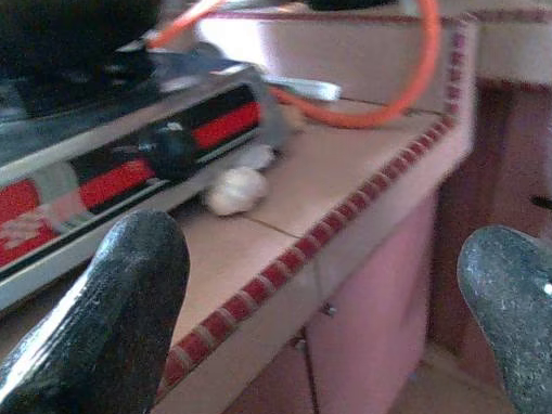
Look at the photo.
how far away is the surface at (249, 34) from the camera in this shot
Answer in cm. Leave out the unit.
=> 65
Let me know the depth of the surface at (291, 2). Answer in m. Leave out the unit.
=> 0.64
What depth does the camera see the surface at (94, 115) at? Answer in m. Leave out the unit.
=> 0.35
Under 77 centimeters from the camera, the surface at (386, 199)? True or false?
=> True
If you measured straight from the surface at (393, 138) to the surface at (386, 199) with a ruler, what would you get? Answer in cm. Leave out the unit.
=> 10
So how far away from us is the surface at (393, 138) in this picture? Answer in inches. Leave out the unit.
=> 18
